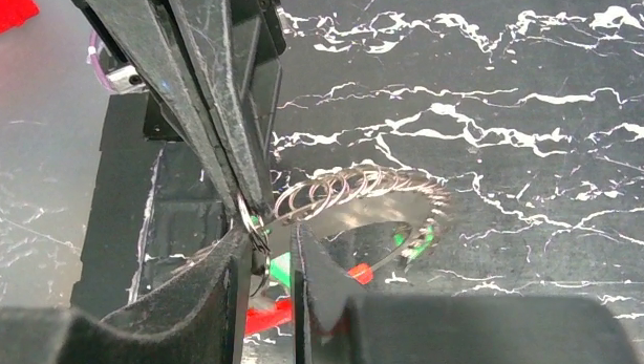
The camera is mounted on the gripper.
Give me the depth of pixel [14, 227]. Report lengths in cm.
Its depth is about 38.6 centimetres.

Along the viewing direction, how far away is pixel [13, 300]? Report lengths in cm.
Pixel [13, 300] sits about 35.7 centimetres away.

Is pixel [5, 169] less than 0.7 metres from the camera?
Yes.

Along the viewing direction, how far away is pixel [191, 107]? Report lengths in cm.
It's roughly 13.7 centimetres from the lens.

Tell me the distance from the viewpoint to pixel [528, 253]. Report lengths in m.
Maybe 0.354 metres.

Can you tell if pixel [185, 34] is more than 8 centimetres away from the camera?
Yes.

